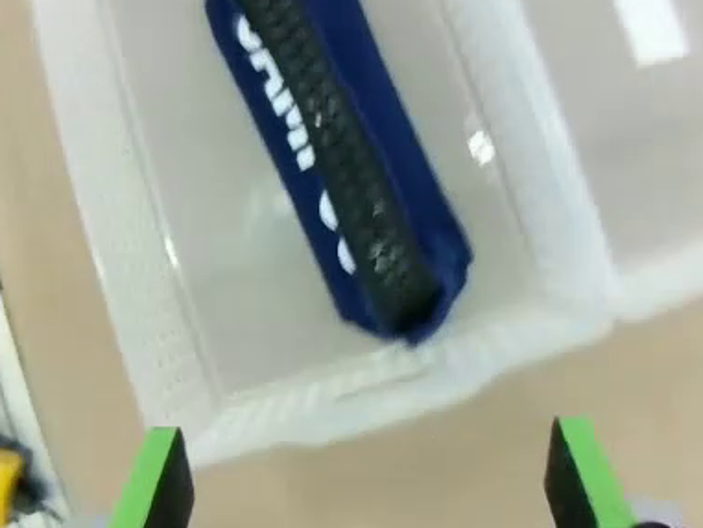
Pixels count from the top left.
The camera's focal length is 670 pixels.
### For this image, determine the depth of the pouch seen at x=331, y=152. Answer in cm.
26.6

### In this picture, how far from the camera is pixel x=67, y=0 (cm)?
32.3

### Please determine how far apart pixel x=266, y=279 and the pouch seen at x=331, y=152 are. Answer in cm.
11.4

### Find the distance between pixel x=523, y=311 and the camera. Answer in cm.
34.8

